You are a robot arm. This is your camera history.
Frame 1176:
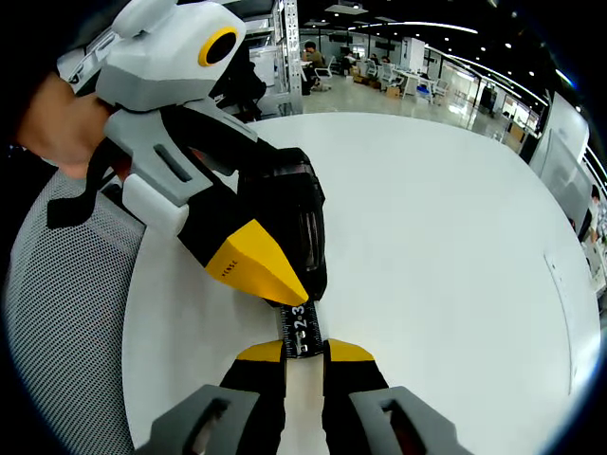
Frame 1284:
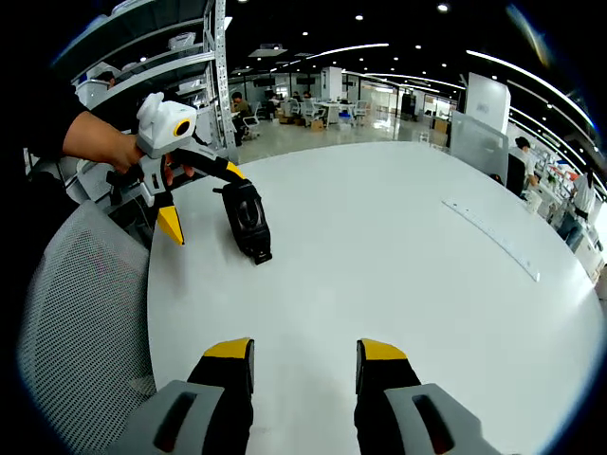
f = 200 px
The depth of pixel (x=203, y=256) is 25.8 centimetres.
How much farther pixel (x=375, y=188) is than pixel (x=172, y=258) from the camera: 12.3 centimetres.
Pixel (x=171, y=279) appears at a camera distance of 23.1 centimetres.
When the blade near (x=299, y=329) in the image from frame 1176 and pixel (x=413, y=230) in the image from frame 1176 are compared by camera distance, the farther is pixel (x=413, y=230) in the image from frame 1176.
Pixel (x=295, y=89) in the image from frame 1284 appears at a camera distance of 469.4 centimetres.
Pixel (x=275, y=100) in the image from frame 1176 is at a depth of 82.1 centimetres.
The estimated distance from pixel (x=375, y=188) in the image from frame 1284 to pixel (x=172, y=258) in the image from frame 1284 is 39.3 centimetres.
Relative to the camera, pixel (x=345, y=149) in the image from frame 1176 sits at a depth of 28.4 centimetres.
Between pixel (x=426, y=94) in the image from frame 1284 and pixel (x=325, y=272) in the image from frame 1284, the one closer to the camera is pixel (x=325, y=272) in the image from frame 1284.
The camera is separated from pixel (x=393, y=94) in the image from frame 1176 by 275.3 centimetres.
